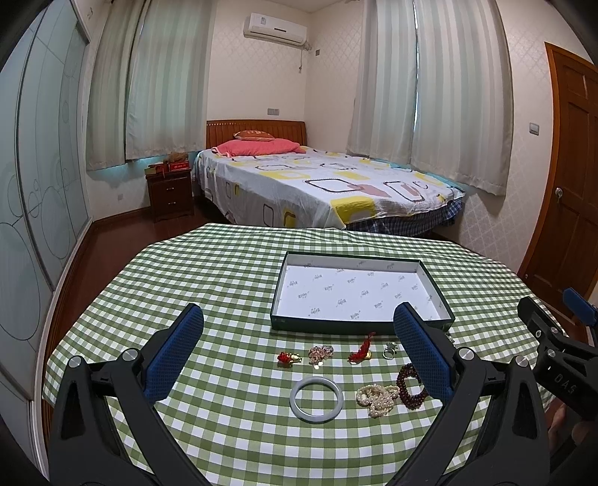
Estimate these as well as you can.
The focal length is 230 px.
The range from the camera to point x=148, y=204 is 83.8 in.
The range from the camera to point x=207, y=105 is 82.3 in.
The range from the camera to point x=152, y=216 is 75.9 in.
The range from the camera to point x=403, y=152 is 70.8 in.
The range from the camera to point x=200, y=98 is 75.1 in.
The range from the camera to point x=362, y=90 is 74.6 in.
